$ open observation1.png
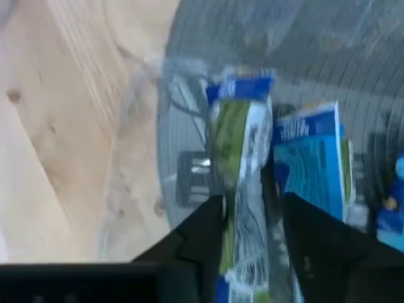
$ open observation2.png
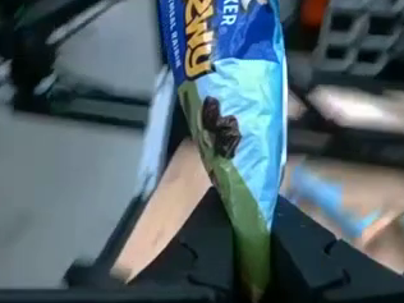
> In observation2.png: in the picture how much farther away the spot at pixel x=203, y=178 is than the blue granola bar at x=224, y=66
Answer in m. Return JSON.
{"result_m": 0.426}
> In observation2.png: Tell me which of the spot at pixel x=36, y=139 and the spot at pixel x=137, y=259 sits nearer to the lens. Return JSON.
{"result": "spot at pixel x=137, y=259"}
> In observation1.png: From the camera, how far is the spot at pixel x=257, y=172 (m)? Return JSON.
{"result_m": 0.107}
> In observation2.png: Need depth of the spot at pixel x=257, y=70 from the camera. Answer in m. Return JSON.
{"result_m": 0.086}
